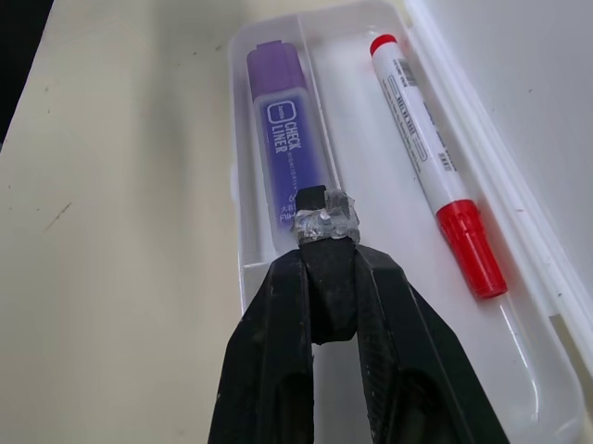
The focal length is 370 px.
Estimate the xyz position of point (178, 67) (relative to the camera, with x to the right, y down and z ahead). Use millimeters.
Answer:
(-73, -101, 234)

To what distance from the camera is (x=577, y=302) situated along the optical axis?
0.120m

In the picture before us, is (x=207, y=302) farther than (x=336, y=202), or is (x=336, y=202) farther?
(x=207, y=302)

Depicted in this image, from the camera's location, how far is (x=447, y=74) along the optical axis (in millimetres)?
161

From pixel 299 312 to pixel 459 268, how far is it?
9.7cm

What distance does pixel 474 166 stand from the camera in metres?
0.146

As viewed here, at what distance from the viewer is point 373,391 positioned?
7.0 centimetres

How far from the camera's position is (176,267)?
0.559 ft

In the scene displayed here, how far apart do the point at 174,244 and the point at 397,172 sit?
4.33 inches

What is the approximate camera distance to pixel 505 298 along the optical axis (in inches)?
5.28

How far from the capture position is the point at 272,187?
137 millimetres

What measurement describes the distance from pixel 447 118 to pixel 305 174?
0.230 feet

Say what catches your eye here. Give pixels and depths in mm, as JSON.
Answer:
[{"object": "red marker", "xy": [431, 157], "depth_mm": 146}, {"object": "purple marker", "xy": [288, 129], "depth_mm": 147}]

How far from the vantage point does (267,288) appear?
7.5 centimetres

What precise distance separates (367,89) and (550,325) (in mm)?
129

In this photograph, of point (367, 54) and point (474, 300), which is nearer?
point (474, 300)

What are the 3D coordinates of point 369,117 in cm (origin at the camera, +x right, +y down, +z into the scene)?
(3.8, -5.2, 17.7)
